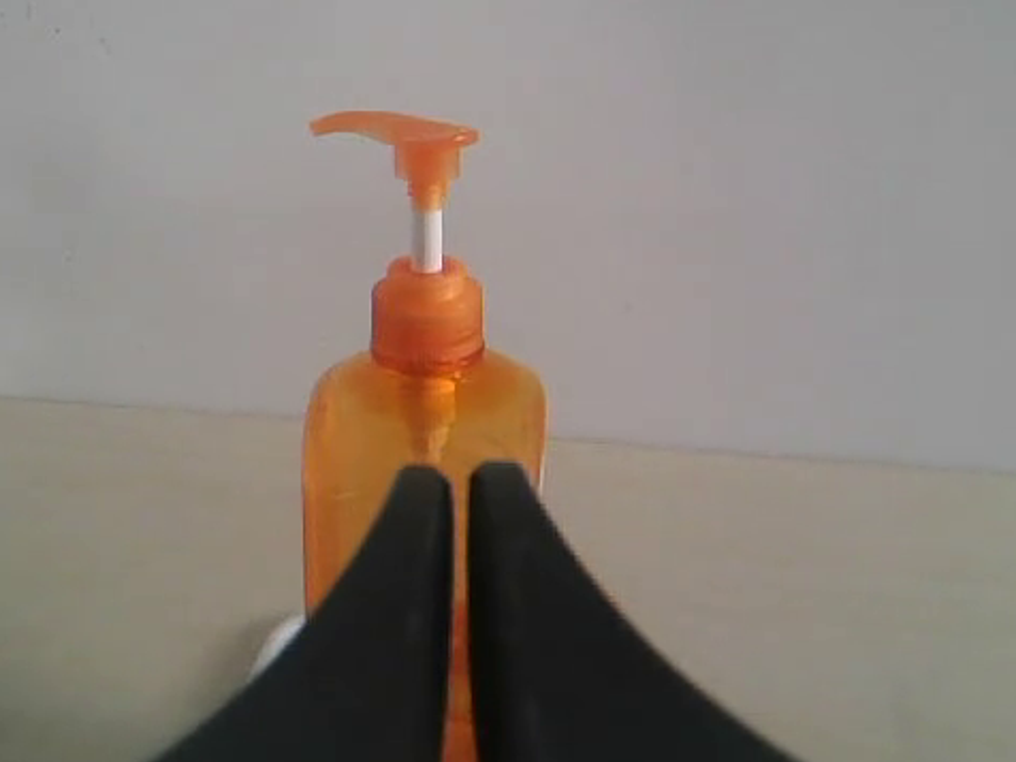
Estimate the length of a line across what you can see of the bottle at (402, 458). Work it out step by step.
True size ≈ 7.2 cm
Opposite edges: (303, 456), (540, 463)
Size in the image = √((540 - 303)² + (463 - 456)²) = 237 px
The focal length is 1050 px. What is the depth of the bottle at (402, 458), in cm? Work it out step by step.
Distance from the camera = focal length × true size / size in the image = 1050 × 7.2 / 237 = 31.9 cm
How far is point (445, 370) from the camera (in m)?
0.320
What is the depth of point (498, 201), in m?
0.662
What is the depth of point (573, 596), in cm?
8.7
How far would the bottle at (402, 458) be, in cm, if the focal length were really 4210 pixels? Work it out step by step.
Distance from the camera = focal length × true size / size in the image = 4210 × 7.2 / 237 = 127.9 cm
